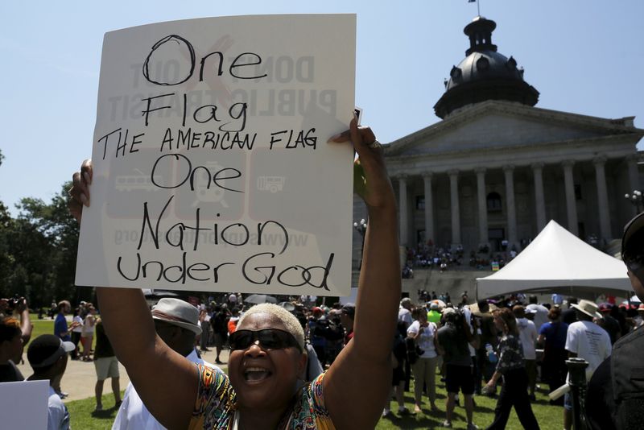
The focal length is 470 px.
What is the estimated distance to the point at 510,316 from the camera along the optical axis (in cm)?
764

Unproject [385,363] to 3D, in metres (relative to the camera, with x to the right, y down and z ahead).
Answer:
(0.23, 0.55, 1.75)

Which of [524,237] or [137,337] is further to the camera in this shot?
[524,237]

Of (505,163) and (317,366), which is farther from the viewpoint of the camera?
(505,163)

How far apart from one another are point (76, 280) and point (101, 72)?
955 mm

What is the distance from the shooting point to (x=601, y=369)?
176 centimetres

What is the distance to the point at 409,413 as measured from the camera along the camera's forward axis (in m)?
9.19

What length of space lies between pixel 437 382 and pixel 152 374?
12174 millimetres

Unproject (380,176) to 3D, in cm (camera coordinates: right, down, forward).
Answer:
(23, -15, 184)

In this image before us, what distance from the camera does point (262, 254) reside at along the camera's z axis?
185 centimetres

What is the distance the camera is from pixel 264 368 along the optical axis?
1896 millimetres

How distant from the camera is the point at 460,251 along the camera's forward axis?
1713 inches

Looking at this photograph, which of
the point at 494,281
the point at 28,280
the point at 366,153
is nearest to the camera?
the point at 366,153

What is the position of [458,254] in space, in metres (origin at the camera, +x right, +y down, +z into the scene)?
(12.35, 3.53, 42.97)

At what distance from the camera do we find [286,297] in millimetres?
34469

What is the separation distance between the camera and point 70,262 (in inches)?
2398

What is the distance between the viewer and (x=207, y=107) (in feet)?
6.67

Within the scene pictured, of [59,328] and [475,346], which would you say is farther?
[59,328]

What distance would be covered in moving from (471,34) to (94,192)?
74.9 m

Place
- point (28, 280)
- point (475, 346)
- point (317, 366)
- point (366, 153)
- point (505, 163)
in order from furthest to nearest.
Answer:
point (28, 280) > point (505, 163) > point (475, 346) > point (317, 366) > point (366, 153)

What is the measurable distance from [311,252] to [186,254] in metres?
0.52

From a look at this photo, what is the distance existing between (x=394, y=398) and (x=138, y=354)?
400 inches

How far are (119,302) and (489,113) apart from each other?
4937 cm
